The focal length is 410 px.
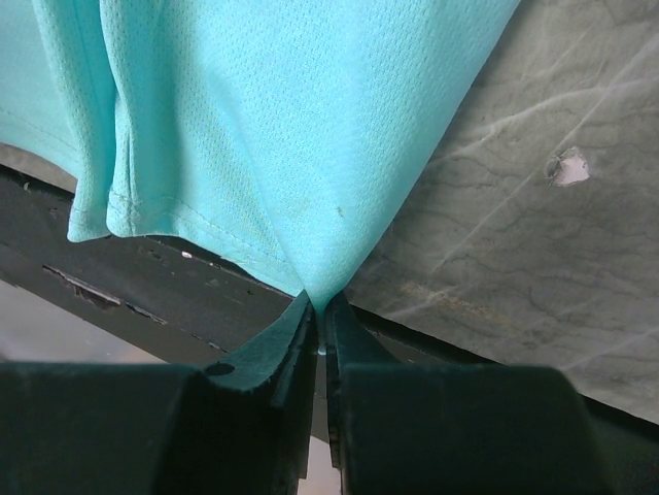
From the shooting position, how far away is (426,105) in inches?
3.35

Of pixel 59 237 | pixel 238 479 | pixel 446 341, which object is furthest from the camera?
pixel 59 237

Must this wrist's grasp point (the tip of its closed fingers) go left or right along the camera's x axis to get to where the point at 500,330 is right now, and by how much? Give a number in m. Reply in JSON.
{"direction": "right", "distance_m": 0.056}

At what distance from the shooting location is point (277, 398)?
7.5 cm

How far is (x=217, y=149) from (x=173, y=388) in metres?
0.10

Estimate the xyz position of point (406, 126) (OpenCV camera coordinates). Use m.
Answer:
(0.015, -0.026, 0.088)

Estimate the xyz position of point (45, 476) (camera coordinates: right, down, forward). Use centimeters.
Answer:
(-2.1, 1.7, 2.9)

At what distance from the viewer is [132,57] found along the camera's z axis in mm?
111

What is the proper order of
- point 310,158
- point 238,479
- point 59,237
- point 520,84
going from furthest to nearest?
point 59,237 > point 310,158 > point 520,84 > point 238,479

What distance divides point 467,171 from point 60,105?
14.8 centimetres

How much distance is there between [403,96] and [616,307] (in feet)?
0.25

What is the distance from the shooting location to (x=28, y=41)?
0.452 ft

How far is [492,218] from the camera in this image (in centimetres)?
10.2

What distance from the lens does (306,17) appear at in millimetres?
89

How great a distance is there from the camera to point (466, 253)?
4.43 inches

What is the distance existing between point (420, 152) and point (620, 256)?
0.173 ft

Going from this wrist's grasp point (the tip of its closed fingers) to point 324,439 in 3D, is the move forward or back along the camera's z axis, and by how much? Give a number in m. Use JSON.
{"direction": "forward", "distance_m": 0.080}

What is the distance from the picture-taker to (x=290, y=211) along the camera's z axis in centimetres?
12.0

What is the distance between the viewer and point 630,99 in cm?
7.5

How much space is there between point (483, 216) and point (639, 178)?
0.03 metres

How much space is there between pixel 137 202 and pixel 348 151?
0.09 meters

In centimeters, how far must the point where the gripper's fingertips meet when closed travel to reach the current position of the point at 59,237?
16.9

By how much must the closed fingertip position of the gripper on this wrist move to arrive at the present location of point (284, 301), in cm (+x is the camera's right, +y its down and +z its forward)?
(-1.6, 0.4, 1.6)

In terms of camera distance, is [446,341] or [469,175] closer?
[469,175]

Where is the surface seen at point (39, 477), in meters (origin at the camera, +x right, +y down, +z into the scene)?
(-0.021, 0.017, 0.029)

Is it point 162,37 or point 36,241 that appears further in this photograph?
point 36,241
